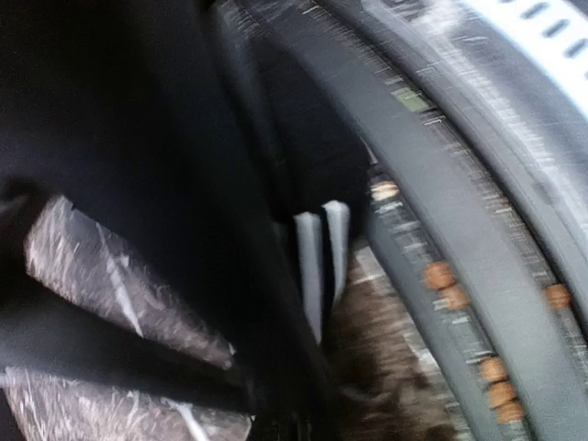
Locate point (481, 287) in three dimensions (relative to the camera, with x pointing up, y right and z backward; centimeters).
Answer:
(-1.9, 5.7, -7.8)

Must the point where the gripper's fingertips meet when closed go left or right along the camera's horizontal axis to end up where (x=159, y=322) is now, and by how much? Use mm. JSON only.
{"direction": "left", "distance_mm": 59}

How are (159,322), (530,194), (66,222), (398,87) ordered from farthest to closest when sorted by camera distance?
(66,222), (159,322), (398,87), (530,194)

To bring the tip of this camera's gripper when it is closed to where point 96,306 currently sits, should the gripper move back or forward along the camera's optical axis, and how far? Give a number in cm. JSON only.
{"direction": "forward", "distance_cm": 6.1}

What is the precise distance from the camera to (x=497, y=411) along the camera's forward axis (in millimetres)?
68

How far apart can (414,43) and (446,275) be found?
81 millimetres

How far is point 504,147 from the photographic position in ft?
0.259

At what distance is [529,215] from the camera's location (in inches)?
2.91

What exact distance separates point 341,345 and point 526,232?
68mm

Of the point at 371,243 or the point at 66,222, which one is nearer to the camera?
the point at 371,243

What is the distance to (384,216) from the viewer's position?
0.311ft

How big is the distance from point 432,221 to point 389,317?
3.1 cm

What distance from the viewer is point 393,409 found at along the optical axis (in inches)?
3.24

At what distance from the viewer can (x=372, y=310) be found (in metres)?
0.091

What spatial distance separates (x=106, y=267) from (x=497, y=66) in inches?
7.88

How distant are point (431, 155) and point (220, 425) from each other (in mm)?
127

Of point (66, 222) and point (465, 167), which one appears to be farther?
point (66, 222)

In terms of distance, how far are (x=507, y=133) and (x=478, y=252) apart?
3.8 cm

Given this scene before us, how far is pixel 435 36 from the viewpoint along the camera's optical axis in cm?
9.1

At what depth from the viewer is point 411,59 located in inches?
3.79

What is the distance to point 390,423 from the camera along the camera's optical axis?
0.082 meters

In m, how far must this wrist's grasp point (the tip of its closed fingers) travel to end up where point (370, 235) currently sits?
0.055

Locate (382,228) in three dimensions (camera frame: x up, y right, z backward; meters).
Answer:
(-0.002, 0.030, -0.094)

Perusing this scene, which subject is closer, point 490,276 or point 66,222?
point 490,276

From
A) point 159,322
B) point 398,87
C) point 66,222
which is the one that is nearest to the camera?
point 398,87

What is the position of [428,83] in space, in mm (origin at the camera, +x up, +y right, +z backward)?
(47, 49, -93)

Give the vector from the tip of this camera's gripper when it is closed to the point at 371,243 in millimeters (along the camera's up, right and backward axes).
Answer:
(47, 24, -2)
